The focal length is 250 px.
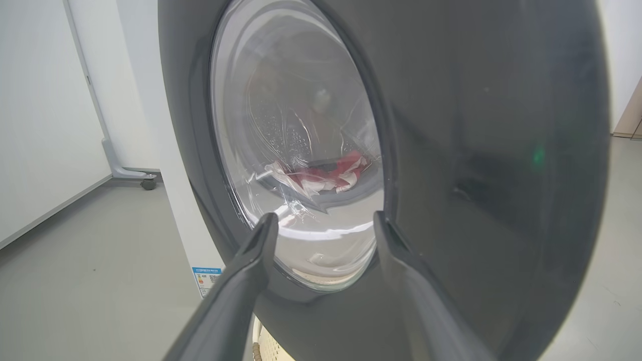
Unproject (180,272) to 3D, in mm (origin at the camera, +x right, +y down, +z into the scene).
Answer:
(-336, 191, 555)

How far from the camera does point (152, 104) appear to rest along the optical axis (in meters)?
0.328

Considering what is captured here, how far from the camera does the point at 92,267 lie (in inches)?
20.08

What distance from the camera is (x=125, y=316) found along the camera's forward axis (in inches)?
17.51

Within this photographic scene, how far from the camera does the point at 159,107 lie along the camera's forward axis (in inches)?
12.88

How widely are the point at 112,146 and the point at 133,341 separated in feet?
2.462

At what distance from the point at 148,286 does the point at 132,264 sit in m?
0.080

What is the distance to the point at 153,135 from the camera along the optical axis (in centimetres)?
35.5

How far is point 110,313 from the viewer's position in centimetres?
44.1

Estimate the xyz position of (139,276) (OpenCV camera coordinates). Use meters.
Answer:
(-0.413, 0.192, 0.521)

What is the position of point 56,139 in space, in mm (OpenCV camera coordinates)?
(-797, -150, 671)

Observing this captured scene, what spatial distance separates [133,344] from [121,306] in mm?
92

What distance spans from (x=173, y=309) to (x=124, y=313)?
0.088 m

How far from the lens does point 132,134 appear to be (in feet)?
2.725

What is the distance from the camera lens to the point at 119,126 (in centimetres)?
81.7

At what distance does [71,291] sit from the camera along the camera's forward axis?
45.6 centimetres
